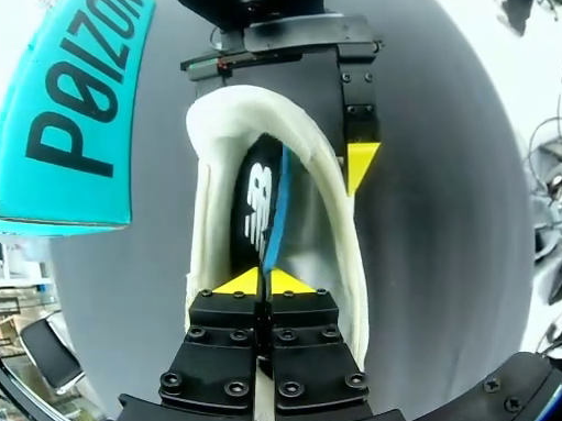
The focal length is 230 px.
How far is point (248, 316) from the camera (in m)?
0.073
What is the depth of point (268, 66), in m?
0.206
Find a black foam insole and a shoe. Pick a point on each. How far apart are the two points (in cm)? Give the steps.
Black foam insole: at (259, 173), depth ≈ 12.4 cm
Shoe: at (307, 228), depth ≈ 14.0 cm
Gap in the image plane ≈ 4.4 cm
Depth gap = 14.0 - 12.4 = 1.6 cm
Total distance = sqrt(gap in the image plane^2 + depth gap^2) = sqrt(4.4^2 + 1.6^2) = 4.7 cm
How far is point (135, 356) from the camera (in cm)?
19.8
